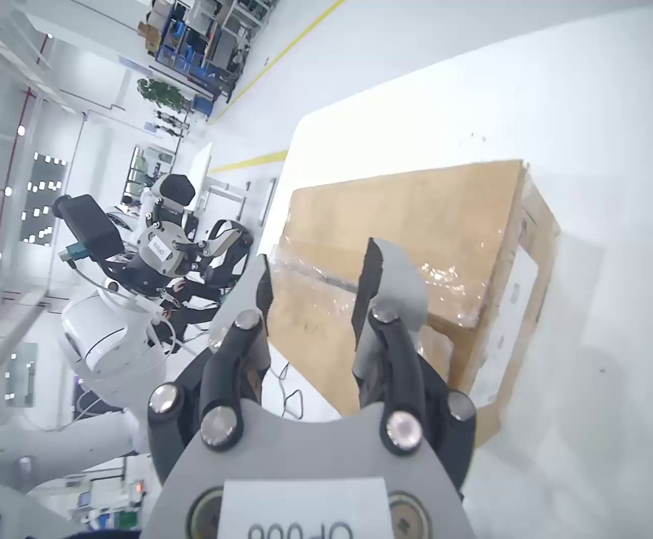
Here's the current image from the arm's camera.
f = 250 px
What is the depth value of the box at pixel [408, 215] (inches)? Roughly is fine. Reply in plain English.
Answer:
The box at pixel [408, 215] appears at a camera distance of 9 inches.
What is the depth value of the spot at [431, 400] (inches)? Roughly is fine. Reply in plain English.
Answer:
The spot at [431, 400] appears at a camera distance of 3 inches.
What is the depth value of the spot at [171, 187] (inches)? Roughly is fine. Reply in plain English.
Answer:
The spot at [171, 187] appears at a camera distance of 13 inches.
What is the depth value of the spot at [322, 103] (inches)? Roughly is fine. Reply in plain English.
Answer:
The spot at [322, 103] appears at a camera distance of 75 inches.
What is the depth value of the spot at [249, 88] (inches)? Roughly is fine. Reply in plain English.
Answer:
The spot at [249, 88] appears at a camera distance of 149 inches.
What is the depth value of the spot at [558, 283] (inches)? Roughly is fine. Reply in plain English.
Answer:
The spot at [558, 283] appears at a camera distance of 9 inches.
